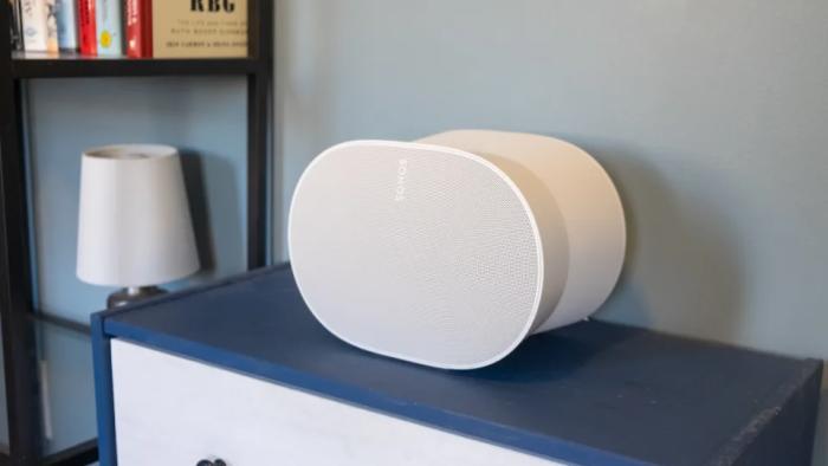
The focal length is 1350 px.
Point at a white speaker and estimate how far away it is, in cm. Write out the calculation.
Pixel: (453, 244)
Edges: (290, 253), (623, 232)
Size in pixels = √((623 − 290)² + (253 − 232)²) = 334 px
True size ≈ 28.6 cm
Depth = focal length × true size / size in pixels = 1350 × 28.6 / 334 = 115.6 cm
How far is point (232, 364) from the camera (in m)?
1.186
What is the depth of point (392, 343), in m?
1.178
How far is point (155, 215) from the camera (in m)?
1.492
